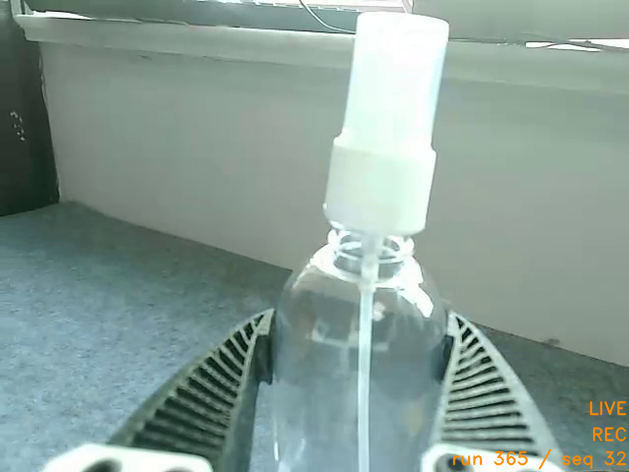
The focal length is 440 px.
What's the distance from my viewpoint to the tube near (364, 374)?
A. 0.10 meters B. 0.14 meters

A

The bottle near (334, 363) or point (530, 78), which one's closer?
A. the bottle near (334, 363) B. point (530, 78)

A

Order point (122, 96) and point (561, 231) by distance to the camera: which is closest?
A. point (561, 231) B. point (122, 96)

A

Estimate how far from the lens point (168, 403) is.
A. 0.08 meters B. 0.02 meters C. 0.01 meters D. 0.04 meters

A

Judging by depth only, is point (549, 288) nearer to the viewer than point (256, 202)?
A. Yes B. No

A

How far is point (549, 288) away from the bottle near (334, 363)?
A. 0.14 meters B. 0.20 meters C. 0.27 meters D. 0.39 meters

D

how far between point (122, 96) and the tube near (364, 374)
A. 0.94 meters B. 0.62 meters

B

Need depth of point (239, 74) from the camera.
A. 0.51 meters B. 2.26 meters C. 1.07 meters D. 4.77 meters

A

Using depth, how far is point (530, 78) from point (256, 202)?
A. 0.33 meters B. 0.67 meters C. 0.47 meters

A

